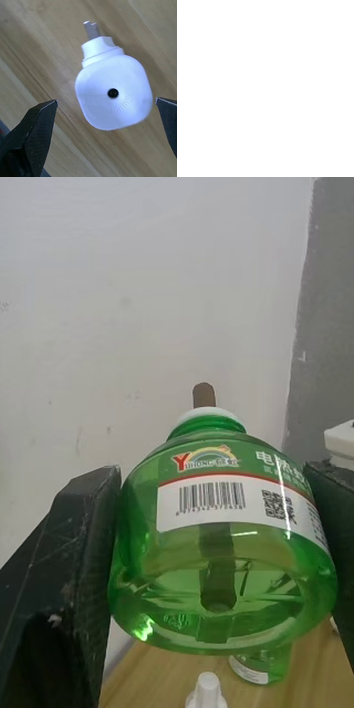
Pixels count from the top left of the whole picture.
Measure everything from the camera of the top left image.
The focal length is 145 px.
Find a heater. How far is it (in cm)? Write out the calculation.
Location: (113, 96)
Edge pixels: (75, 84), (140, 63)
Span in the image = √((140 − 75)² + (84 − 63)²) = 68 px
True span ≈ 4.8 cm
Distance = focal length × true span / span in the image = 145 × 4.8 / 68 = 10.2 cm
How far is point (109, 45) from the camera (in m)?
0.109
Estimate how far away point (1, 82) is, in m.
0.160
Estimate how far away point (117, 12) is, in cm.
13.7
